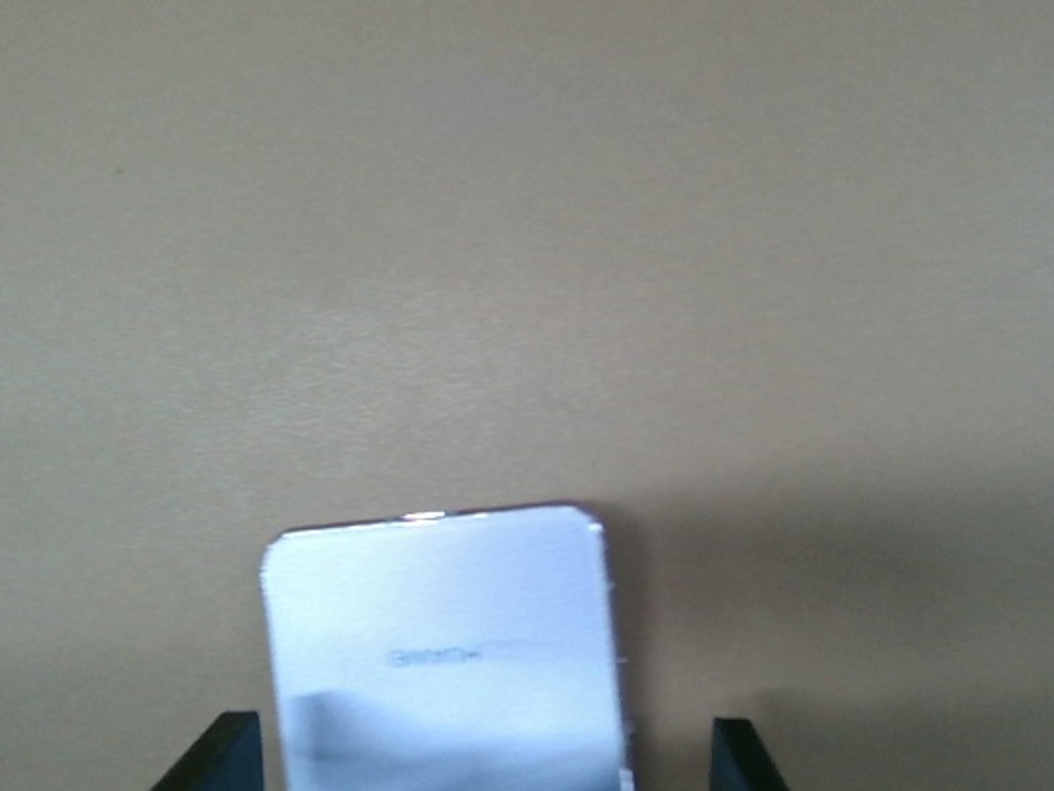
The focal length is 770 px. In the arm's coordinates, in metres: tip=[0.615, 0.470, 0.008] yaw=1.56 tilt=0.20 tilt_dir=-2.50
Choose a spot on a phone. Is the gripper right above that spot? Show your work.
Phone: pixel (445, 661)
Spot straight below the gripper: (494, 736)
Error right in the image ≈ -0.009 m
Error up in the image ≈ 0.018 m
Image right, in the arm's axes = (cos(yaw), sin(yaw)) = (cos(1.56), sin(1.56)) = (0.011, 1.000)
Image up, in the arm's axes = (-sin(yaw), cos(yaw)) = (-1.000, 0.011)
Move = error right × image right + error up × image up = -0.009 × (0.011, 1.000) + 0.018 × (-1.000, 0.011) = (-0.018, -0.009) m
New position = tip + move = (0.615, 0.470) + (-0.018, -0.009) = (0.597, 0.461) m
Distance to move = √((-0.018)² + (-0.009)²) = 0.02012 m
Lined up (within 0.02 m)? 0.02012 ≥ 0.02, so no
